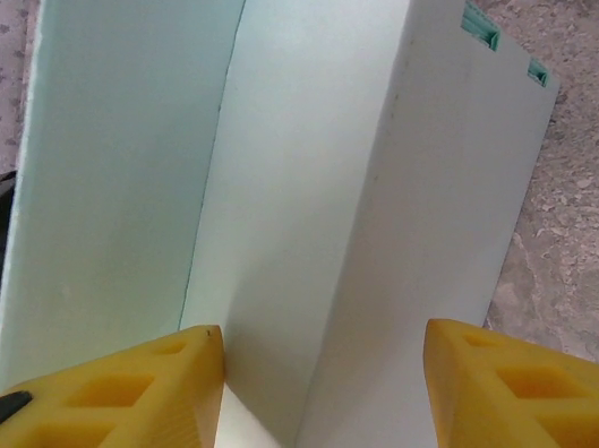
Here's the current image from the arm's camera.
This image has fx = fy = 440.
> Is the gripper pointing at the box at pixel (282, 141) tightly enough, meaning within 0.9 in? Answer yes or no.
no
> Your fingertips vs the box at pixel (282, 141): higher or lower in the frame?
lower
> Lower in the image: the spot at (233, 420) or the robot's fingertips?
the spot at (233, 420)
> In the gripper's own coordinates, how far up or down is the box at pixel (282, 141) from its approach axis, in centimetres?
up: 4.2
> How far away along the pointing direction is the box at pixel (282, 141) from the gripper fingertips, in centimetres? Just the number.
1.0
